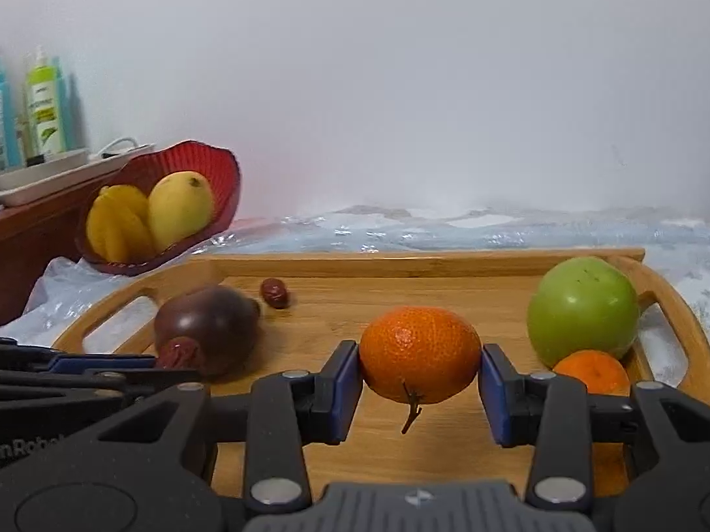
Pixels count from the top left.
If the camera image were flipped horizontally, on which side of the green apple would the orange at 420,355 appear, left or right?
Right

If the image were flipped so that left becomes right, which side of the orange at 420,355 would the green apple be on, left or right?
Left

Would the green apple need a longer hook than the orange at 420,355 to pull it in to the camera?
Yes

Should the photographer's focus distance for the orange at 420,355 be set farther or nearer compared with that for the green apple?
Nearer

